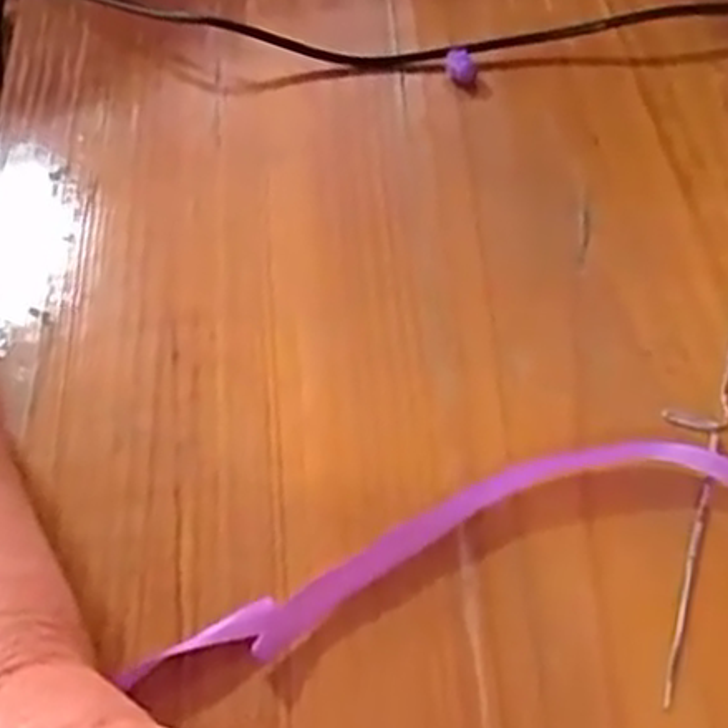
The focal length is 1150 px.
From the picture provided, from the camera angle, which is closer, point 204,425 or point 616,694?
point 616,694

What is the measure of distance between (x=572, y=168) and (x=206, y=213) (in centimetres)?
11.8

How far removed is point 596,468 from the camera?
0.295 m

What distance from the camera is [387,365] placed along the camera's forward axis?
0.320 meters

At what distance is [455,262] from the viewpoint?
347 millimetres

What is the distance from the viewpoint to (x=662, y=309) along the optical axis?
0.325 meters

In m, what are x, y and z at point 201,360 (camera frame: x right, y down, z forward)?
(-0.046, -0.001, 0.326)

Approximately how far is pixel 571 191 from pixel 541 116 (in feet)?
0.123

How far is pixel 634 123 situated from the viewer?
378 mm

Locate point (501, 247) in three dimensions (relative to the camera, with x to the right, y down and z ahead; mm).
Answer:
(42, -36, 349)

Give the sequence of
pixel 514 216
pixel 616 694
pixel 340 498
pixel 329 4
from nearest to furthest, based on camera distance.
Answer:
pixel 616 694 → pixel 340 498 → pixel 514 216 → pixel 329 4

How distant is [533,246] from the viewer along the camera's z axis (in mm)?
348

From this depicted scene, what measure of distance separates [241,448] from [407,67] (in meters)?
0.163

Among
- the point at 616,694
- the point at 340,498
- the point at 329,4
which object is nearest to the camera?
the point at 616,694

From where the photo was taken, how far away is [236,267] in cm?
34.7

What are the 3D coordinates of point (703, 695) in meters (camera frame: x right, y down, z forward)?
(0.074, 0.072, 0.260)

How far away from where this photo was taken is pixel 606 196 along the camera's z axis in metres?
0.358

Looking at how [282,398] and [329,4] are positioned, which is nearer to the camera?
[282,398]

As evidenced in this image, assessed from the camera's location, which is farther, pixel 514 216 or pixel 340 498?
pixel 514 216

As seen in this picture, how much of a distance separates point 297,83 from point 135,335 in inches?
4.80

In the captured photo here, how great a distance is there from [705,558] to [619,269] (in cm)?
9.4

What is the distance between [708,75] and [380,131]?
0.113 metres

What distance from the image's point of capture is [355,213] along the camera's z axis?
14.15 inches
